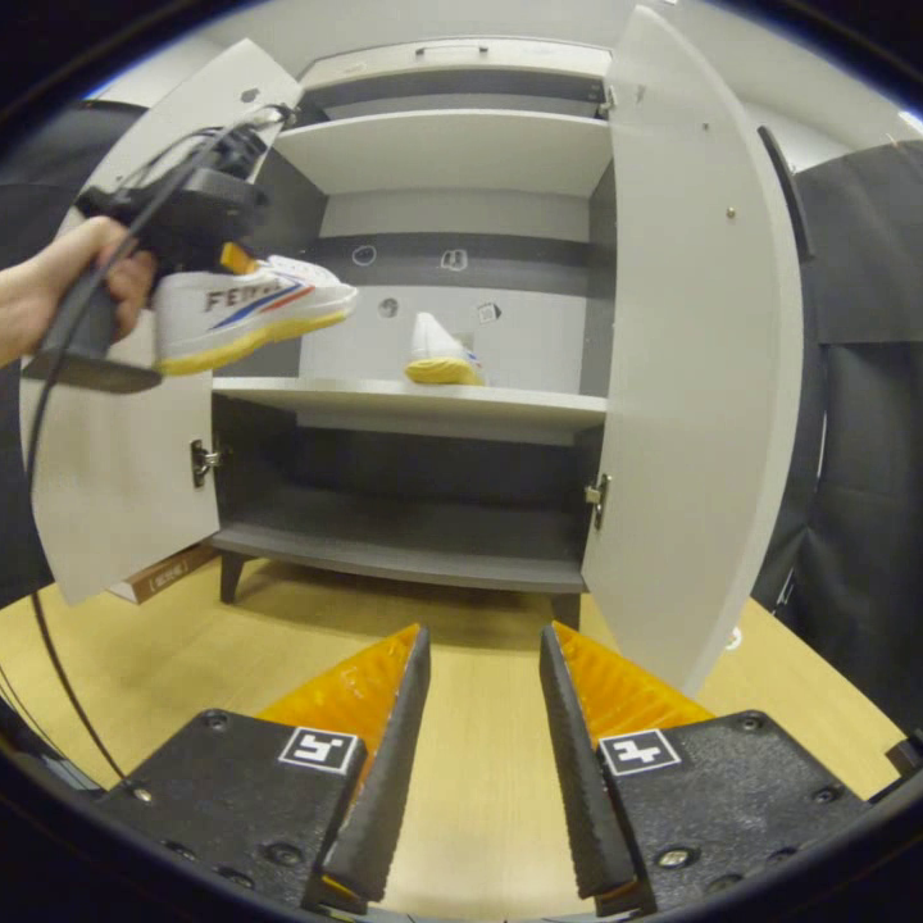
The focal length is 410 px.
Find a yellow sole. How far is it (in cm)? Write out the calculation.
Position in the image: (431, 369)
Edges: (405, 371), (474, 371)
Apparent size = 474 - 405 = 69 px
Actual size ≈ 5.9 cm
Depth = focal length × actual size / apparent size = 410 × 5.9 / 69 = 35.1 cm
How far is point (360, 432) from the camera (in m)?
0.614
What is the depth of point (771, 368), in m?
0.123
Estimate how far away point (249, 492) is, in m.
0.481
